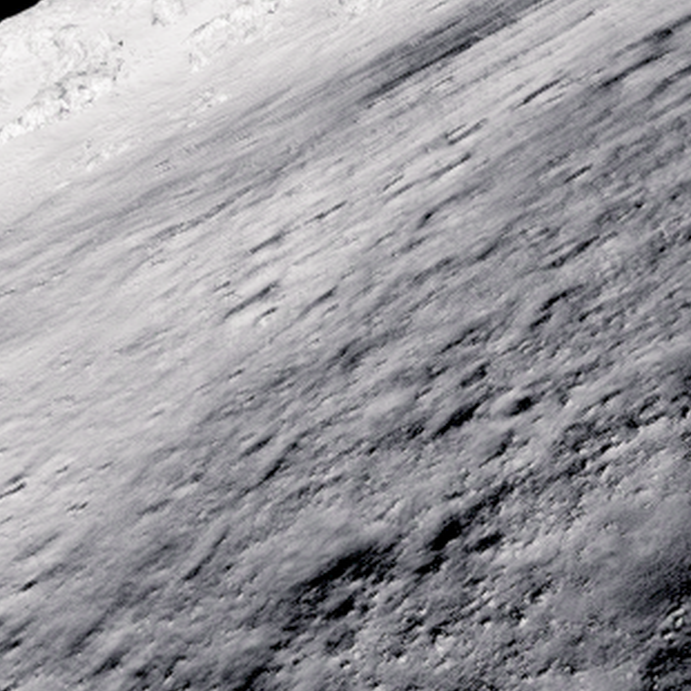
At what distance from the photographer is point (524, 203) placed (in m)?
13.6

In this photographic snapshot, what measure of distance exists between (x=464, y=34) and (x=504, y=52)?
8927mm

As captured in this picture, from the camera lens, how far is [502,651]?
6.32 m

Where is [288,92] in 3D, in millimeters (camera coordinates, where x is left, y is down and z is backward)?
(3588, -15124, -43887)

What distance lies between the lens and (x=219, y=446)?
43.1 feet

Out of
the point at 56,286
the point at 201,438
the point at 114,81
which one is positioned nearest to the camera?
the point at 201,438

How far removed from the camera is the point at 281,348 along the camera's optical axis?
15009 millimetres

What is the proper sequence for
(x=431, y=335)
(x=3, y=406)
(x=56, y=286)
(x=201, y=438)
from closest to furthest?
(x=431, y=335)
(x=201, y=438)
(x=3, y=406)
(x=56, y=286)

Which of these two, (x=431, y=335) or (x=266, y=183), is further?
(x=266, y=183)

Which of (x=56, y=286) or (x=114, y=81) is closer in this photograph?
(x=56, y=286)

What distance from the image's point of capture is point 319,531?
9337mm

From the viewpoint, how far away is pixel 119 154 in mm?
48736

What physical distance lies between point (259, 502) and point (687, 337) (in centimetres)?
624

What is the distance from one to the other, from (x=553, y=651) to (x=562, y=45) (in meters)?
18.2

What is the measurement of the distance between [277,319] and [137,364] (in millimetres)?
4841

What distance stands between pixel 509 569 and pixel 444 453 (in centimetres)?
227

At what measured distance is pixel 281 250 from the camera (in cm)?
1965

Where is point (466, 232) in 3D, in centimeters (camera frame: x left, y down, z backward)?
(-228, -213, -1413)

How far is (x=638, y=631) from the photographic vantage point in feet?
18.8

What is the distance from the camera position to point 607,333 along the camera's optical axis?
361 inches

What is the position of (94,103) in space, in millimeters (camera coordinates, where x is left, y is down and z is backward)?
(20458, -19457, -57625)

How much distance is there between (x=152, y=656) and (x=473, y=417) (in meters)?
5.36
